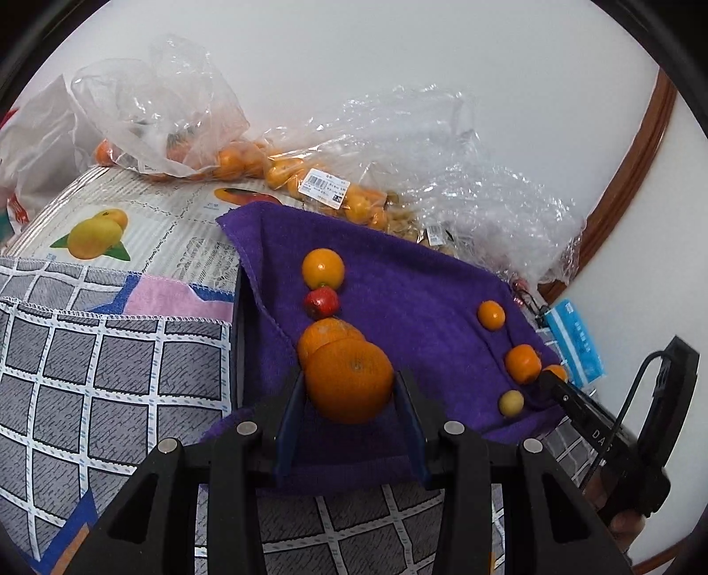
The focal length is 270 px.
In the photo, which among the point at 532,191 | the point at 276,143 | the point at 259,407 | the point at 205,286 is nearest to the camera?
the point at 259,407

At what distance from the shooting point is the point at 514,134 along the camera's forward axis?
348 millimetres

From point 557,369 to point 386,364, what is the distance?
20.3cm

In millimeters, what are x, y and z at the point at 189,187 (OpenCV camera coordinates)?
(-176, -132, 240)

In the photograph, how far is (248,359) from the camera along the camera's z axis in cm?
14.4

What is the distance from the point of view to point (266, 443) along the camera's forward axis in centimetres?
7.0

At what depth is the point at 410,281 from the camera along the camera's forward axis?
0.29 meters

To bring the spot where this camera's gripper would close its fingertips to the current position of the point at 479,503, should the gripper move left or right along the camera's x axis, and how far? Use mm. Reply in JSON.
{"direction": "right", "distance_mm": 30}

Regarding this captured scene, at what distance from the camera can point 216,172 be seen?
0.27 m

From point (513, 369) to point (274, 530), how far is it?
257 mm

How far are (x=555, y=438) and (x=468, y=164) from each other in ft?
1.25

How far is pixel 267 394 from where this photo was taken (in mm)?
138

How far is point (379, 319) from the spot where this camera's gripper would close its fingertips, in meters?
0.10

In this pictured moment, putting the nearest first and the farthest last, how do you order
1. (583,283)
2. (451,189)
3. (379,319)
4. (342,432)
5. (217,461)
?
(217,461)
(342,432)
(379,319)
(451,189)
(583,283)

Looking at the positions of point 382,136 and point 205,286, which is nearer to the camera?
point 205,286

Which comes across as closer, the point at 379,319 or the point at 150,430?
the point at 150,430

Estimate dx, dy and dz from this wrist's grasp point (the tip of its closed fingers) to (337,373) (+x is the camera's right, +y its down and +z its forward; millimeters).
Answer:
(-5, -9, -24)

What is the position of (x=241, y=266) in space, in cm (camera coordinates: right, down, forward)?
(-6.6, -2.5, 15.5)

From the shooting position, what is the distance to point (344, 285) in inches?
9.25

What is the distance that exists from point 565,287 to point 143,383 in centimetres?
84.8

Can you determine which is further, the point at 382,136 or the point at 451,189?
the point at 451,189

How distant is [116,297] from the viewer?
131 millimetres

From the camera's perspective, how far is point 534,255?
1.127ft

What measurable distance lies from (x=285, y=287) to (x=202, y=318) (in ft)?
0.22

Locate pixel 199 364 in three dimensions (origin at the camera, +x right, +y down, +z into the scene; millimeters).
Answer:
(-85, 32, 135)

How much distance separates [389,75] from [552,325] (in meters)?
0.49

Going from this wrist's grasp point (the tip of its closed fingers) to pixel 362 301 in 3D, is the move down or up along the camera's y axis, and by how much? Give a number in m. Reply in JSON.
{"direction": "up", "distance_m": 0.040}
